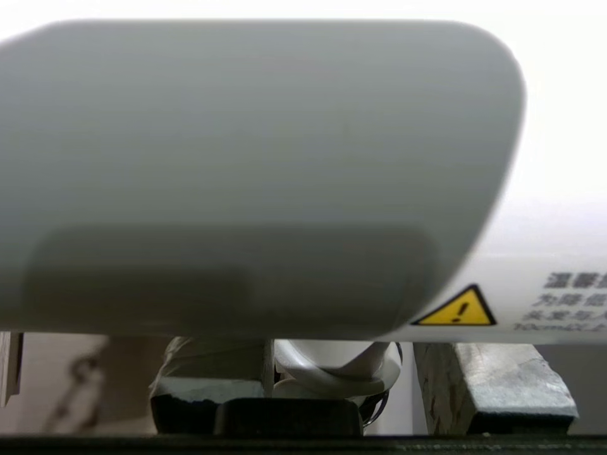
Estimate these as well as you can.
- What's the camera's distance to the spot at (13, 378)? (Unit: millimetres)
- 550 millimetres
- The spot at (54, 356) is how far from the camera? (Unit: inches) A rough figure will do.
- 25 inches
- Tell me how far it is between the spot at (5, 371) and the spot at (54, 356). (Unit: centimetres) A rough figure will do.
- 11 centimetres
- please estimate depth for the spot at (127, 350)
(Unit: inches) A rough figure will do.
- 27 inches
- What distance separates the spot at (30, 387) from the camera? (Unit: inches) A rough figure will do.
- 24 inches
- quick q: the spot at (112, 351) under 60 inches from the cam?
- yes
